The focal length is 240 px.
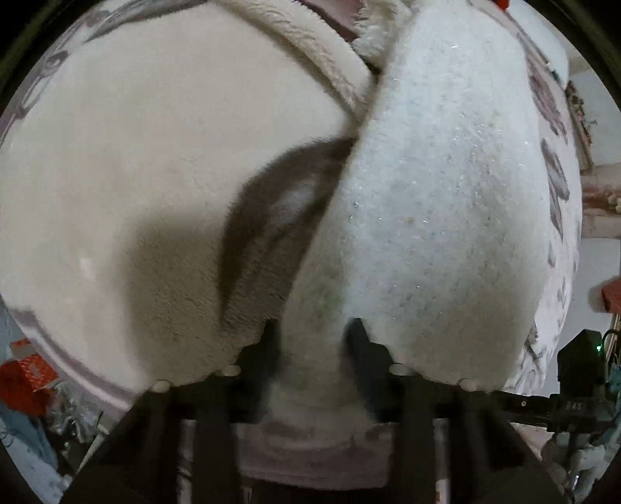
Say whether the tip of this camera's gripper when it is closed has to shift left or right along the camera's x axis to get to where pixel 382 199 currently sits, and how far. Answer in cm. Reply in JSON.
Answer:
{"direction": "right", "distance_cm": 3.3}

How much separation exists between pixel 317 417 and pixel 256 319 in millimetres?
68

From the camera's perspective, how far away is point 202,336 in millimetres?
118

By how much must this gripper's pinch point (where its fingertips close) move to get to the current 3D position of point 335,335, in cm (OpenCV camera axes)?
(1.1, -0.2, -2.6)

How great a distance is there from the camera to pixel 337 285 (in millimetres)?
102

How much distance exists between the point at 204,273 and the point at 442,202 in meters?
0.13

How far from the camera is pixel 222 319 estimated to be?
0.393 feet

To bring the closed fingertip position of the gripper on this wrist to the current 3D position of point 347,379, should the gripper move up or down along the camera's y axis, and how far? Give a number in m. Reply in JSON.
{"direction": "down", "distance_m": 0.025}

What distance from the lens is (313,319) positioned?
0.10 metres

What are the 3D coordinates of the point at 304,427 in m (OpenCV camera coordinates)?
(-0.004, 0.097, 0.116)

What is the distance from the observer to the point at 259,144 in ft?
0.36

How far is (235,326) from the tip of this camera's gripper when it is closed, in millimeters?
42

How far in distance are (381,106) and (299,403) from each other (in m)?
0.16

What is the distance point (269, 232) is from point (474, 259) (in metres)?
0.12

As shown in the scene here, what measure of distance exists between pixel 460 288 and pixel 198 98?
0.18 metres

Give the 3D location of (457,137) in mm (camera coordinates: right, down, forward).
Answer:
(81, -70, 101)

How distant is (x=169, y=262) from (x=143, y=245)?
0.02 metres

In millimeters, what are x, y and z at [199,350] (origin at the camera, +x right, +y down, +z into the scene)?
(-63, 50, 118)

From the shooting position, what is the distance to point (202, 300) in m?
0.12

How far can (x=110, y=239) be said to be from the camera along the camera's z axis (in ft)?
0.33

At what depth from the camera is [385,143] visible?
0.10 metres

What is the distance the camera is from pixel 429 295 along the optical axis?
0.377ft
